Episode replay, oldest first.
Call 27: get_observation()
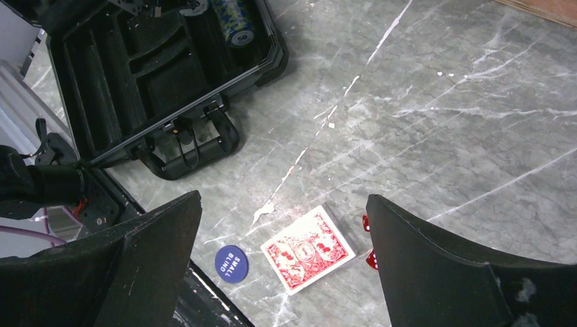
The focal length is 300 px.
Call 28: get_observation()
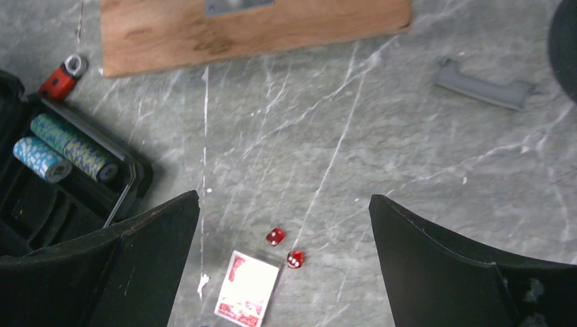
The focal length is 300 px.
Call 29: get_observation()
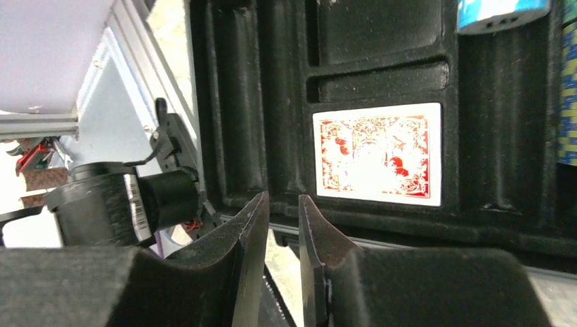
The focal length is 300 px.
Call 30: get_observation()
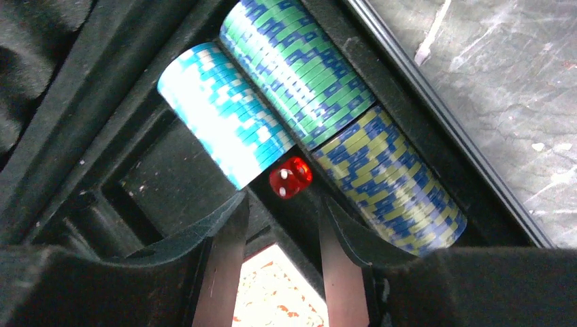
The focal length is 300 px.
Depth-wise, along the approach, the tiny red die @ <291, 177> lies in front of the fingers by 1.6 centimetres.
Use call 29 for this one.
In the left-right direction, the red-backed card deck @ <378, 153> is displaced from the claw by 6.4 centimetres right.
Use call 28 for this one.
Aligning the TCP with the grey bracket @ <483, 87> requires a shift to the right.
